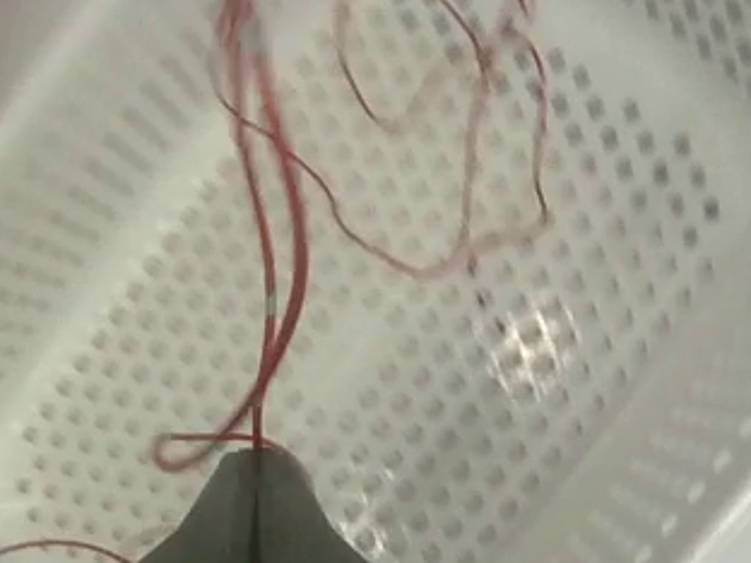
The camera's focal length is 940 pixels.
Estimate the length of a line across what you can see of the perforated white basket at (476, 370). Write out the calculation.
Actual span: about 23.8 cm
Opposite edges: (55, 48), (709, 548)
Span in the image = sqrt((709 - 55)^2 + (548 - 48)^2) = 823 px
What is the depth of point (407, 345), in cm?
34.4
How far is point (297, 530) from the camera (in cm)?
10.6
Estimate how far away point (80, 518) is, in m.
0.370
